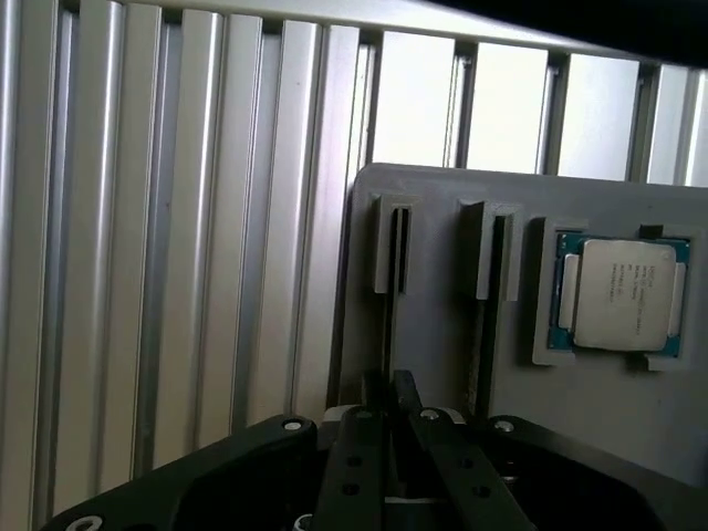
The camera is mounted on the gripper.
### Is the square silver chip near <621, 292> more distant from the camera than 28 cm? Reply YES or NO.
NO

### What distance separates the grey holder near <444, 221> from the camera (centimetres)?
17.5 cm

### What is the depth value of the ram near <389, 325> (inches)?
6.6 in

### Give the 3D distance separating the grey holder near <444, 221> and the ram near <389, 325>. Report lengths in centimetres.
4.7 cm

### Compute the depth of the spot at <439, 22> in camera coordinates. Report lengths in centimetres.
17.9 cm

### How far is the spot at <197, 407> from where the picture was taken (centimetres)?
18.2 cm

